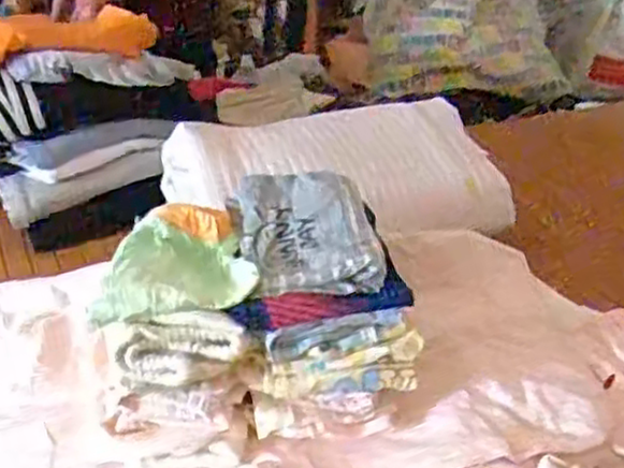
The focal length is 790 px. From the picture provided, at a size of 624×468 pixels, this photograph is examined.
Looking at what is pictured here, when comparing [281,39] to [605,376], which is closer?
[605,376]

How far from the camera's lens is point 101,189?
3.447ft

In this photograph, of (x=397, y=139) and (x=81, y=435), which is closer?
(x=81, y=435)

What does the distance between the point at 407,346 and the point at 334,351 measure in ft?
0.230

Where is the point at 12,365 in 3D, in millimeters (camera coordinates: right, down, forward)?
(-322, 142, 850)

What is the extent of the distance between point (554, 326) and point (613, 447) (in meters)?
0.182

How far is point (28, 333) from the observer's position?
885 millimetres

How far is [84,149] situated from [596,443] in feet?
2.217

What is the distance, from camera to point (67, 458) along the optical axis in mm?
742

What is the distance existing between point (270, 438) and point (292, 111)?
647 millimetres

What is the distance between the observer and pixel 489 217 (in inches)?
41.36

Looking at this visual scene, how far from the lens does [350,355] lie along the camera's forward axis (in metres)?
0.716

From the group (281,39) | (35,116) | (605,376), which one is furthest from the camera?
(281,39)

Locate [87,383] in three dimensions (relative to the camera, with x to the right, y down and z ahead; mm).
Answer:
(-228, 152, 802)

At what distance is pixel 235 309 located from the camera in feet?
2.228

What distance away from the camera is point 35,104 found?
983 mm

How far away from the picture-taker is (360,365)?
0.722 m

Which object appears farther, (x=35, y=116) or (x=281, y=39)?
(x=281, y=39)

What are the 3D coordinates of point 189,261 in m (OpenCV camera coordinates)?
(-0.114, 0.026, 0.740)

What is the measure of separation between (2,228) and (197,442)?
524 millimetres

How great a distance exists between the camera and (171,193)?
1.052m

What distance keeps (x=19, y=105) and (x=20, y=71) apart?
0.043 meters

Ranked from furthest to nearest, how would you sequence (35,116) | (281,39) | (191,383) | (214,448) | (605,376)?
1. (281,39)
2. (35,116)
3. (605,376)
4. (214,448)
5. (191,383)
